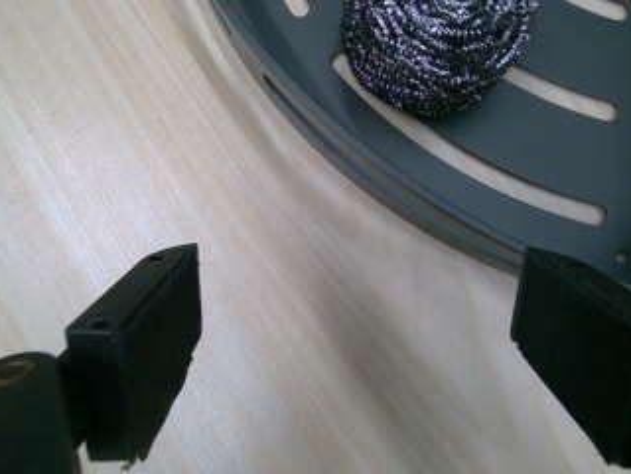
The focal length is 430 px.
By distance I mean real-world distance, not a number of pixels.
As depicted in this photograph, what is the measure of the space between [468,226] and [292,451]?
102 millimetres

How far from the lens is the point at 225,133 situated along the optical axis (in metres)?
0.166

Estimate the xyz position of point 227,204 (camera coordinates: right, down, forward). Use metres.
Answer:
(-0.033, -0.012, 0.164)

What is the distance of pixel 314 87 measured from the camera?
0.166 metres

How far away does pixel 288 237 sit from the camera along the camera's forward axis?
162 millimetres

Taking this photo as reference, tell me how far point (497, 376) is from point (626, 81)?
0.122 meters

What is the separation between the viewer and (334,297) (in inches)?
6.30

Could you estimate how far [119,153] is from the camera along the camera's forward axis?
167mm

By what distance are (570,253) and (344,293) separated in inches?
3.37

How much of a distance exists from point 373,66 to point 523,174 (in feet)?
0.231

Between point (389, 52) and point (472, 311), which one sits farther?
point (472, 311)

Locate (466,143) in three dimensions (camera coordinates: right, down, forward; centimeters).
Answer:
(5.7, -3.6, 16.3)

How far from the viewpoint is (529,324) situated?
0.283 ft

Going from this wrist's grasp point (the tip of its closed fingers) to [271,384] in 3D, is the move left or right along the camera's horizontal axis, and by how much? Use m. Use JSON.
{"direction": "left", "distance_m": 0.025}

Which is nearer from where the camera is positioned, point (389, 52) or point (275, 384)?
point (389, 52)

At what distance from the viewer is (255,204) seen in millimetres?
164

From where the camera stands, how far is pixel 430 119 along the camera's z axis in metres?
0.161

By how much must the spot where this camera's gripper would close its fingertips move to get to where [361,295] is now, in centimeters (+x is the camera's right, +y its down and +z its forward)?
(0.9, 1.5, 4.7)

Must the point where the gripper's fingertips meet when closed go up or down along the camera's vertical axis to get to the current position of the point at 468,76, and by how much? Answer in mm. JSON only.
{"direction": "up", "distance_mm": 57}

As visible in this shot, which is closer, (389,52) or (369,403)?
(389,52)

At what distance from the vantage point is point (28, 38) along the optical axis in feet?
0.564

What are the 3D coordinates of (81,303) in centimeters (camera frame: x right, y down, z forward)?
(-8.9, 2.5, 16.2)

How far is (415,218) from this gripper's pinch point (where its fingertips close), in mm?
53

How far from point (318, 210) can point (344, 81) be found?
0.051 meters

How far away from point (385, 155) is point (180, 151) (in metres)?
0.079
